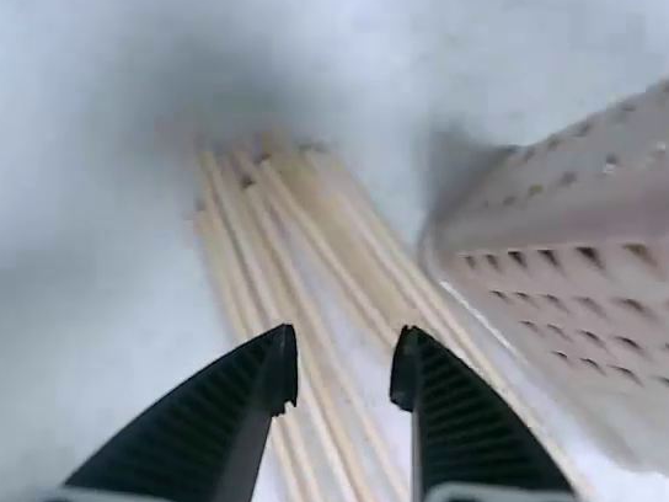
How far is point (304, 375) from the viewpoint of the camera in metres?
0.21

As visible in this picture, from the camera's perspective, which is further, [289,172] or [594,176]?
[289,172]

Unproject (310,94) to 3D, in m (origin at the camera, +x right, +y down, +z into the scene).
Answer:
(-0.010, -0.063, 0.222)

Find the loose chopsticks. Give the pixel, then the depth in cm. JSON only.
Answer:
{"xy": [311, 251], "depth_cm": 21.7}

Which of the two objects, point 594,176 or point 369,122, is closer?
point 594,176

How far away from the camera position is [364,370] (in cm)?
21.8

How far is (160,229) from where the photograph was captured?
206 mm

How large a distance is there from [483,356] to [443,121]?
0.10 metres

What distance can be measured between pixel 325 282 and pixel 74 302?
0.302ft

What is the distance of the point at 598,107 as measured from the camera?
0.25 meters

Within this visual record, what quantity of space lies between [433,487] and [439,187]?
0.537ft

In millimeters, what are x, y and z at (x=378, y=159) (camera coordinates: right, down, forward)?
(18, -37, 226)

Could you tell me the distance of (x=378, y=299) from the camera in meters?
0.22

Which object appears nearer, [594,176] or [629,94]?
[594,176]

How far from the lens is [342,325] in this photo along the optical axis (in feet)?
0.71

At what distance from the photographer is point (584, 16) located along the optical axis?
25.1 centimetres

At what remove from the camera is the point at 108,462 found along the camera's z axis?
85 millimetres

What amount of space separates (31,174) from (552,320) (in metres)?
0.19
